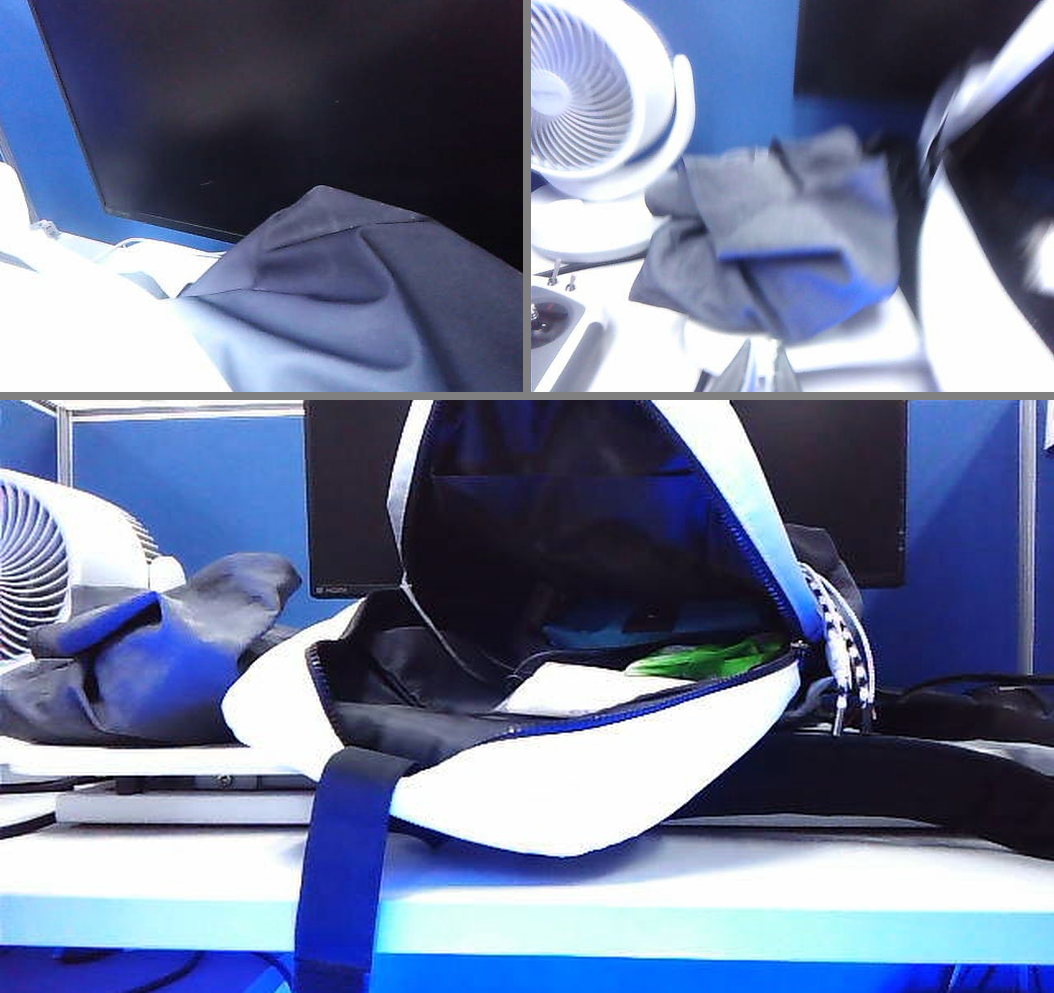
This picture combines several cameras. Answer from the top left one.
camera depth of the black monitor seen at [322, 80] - 31.5 centimetres
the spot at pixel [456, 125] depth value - 29.2 centimetres
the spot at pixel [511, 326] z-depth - 25.4 centimetres
